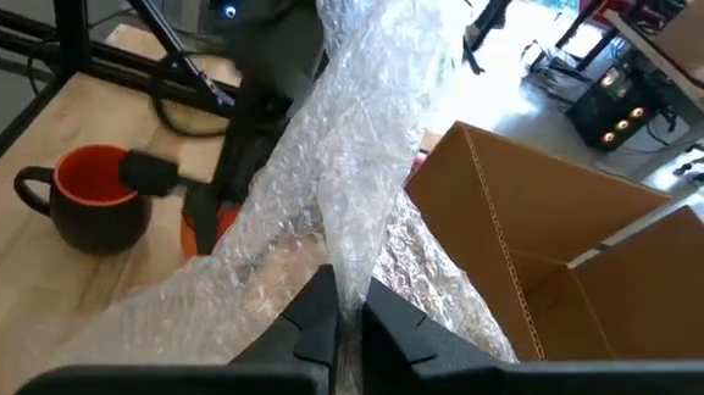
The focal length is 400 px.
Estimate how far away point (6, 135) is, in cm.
45.0
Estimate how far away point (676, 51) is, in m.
1.857
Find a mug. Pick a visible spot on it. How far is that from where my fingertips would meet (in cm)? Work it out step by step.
Where the fingertips would meet: at (352, 288), depth ~ 10.9 cm
Mug: at (98, 211), depth ~ 33.3 cm
Ahead = object depth - fingertip depth = 33.3 - 10.9 = 22.4 cm
Right of the fingertips ~ -19.3 cm
Down from the fingertips ~ -2.7 cm
Total distance = sqrt(ahead**2 + right**2 + down**2) = sqrt(22.4**2 + (-19.3)**2 + (-2.7)**2) = 29.7 cm
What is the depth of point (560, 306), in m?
0.461
